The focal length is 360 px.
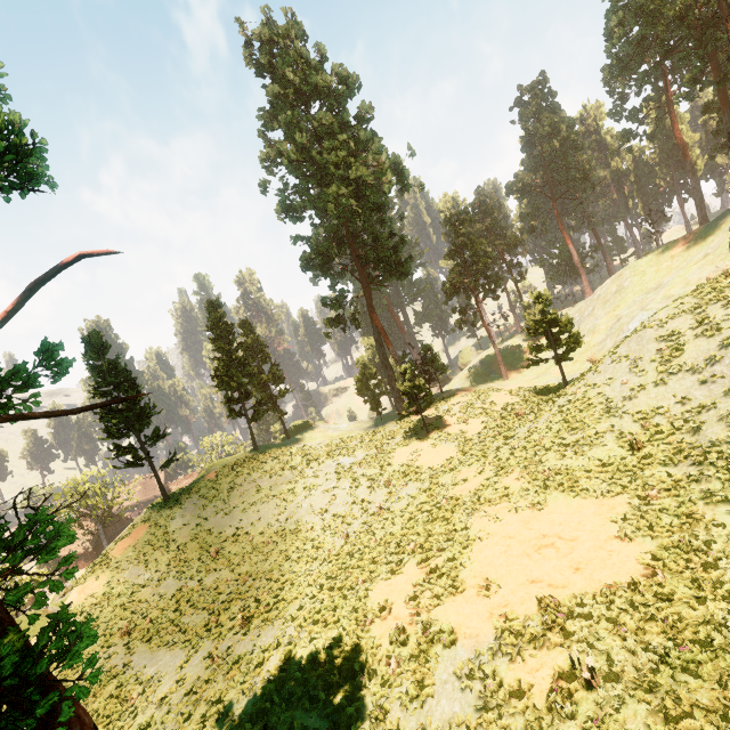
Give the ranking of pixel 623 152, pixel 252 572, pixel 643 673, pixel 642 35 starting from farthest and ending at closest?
pixel 623 152 → pixel 642 35 → pixel 252 572 → pixel 643 673

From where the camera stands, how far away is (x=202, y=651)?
1681cm

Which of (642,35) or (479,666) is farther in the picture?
(642,35)

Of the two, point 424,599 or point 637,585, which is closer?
point 637,585

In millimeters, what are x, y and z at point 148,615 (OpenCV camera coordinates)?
(-13398, 15519, 22625)

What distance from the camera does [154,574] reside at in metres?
26.4

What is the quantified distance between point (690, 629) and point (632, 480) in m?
6.54

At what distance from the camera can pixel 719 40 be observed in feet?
113

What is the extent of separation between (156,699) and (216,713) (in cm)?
490

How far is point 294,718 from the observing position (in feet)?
36.3

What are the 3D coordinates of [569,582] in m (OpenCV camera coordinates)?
(6.10, 6.47, 10.87)

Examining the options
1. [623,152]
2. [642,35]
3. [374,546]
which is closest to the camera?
[374,546]

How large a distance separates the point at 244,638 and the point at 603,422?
18.6 m

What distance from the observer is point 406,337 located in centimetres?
7406

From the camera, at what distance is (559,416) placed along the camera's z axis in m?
20.0

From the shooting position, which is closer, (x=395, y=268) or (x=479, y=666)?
(x=479, y=666)

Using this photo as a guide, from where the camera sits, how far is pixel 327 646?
41.6 ft

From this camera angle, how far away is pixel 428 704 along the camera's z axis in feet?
31.2

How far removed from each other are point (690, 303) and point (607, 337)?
22685mm

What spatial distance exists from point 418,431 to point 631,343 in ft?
56.1

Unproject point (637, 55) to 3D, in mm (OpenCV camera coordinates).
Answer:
(32910, -37464, 44156)

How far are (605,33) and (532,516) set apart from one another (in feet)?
207

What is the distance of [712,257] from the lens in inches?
1364
